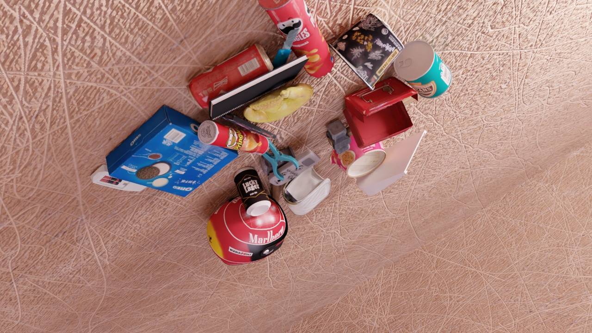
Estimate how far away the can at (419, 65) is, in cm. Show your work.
Edges: (402, 50), (447, 89)
Real span across the view ~ 15.0 cm
Span in pixels = sqrt((447 - 402)**2 + (89 - 50)**2) = 60 px
Focal length ~ 420 px
Distance = focal length * real span / span in pixels = 420 * 15.0 / 60 = 105.0 cm
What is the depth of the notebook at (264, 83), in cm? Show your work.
Edges: (209, 110), (307, 61)
Real span across the view ~ 22.3 cm
Span in pixels = sqrt((307 - 209)**2 + (110 - 61)**2) = 110 px
Distance = focal length * real span / span in pixels = 420 * 22.3 / 110 = 85.1 cm
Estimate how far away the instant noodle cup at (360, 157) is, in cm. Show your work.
Edges: (330, 155), (385, 155)
Real span across the view ~ 17.4 cm
Span in pixels = 385 - 330 = 55 px
Distance = focal length * real span / span in pixels = 420 * 17.4 / 55 = 132.9 cm
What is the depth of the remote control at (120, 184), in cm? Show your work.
Edges: (97, 168), (139, 191)
Real span across the view ~ 11.4 cm
Span in pixels = sqrt((139 - 97)**2 + (191 - 168)**2) = 48 px
Distance = focal length * real span / span in pixels = 420 * 11.4 / 48 = 99.8 cm
